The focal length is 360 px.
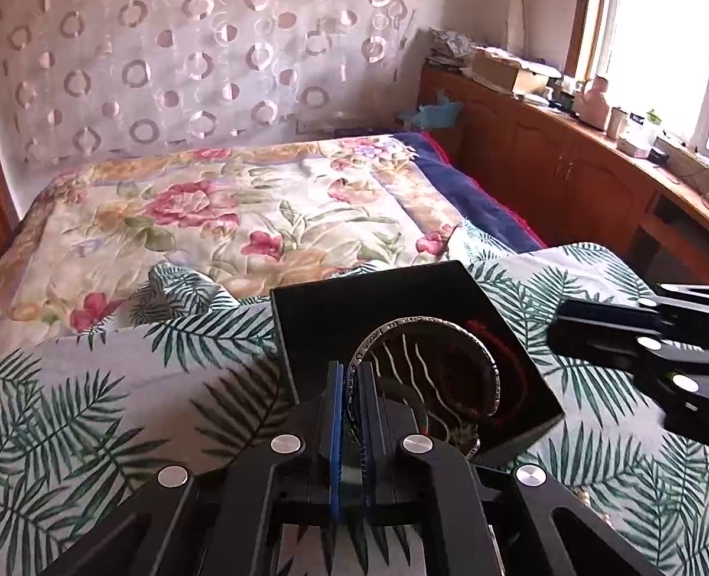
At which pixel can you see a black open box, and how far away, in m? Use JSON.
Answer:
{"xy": [381, 306], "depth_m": 0.234}

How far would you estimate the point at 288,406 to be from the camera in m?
0.214

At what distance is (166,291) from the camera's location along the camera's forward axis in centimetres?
55.8

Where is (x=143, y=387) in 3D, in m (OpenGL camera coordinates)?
(-0.142, -0.067, -0.208)

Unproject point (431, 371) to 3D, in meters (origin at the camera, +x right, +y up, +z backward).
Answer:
(0.049, -0.053, -0.226)

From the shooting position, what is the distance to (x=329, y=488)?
71mm

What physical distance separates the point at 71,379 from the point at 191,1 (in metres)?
1.819

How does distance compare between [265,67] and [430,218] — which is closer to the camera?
[430,218]

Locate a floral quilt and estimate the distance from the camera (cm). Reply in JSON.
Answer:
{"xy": [210, 223], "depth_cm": 83.6}

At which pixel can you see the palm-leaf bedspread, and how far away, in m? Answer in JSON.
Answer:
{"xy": [115, 412], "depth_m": 0.190}

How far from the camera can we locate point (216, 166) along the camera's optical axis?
3.545ft

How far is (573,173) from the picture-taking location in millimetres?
1203

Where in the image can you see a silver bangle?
(428, 321)

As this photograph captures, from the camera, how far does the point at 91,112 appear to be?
131.9 cm

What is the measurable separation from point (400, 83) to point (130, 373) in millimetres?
2125

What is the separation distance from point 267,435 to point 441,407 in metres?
0.106

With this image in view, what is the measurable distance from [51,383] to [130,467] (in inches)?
4.02

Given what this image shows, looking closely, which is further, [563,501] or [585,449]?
[585,449]

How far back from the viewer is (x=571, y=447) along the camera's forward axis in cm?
19.9

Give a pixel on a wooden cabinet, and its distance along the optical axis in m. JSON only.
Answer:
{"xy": [558, 170], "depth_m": 1.268}

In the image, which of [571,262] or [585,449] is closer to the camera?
[585,449]

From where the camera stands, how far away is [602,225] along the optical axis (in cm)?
114.3
